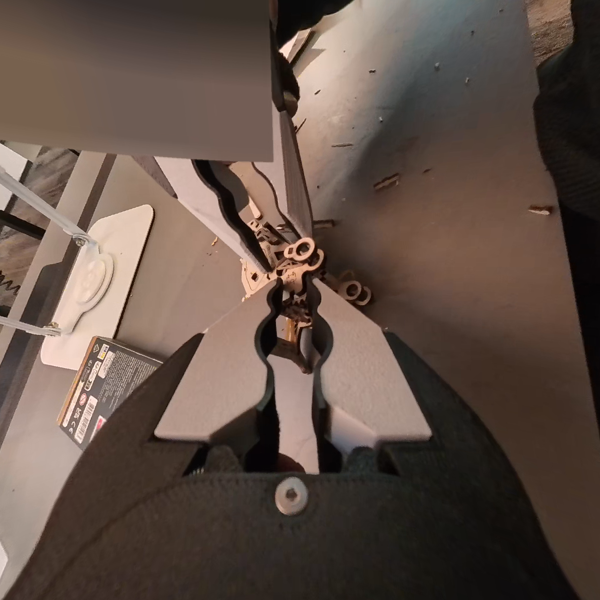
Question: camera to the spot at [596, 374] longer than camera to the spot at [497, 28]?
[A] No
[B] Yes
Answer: [A]

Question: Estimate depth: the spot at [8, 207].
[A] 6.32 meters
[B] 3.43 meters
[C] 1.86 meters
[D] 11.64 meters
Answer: [B]

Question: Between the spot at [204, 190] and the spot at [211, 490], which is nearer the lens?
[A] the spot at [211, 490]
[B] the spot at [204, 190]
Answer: [A]

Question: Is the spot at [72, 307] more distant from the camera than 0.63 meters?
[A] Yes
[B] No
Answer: [B]

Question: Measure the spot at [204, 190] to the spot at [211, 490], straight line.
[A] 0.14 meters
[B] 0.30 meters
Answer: [A]

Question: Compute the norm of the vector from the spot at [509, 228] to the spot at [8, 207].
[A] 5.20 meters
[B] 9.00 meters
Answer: [A]

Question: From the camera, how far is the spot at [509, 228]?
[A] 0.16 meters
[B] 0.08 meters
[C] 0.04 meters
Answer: [A]

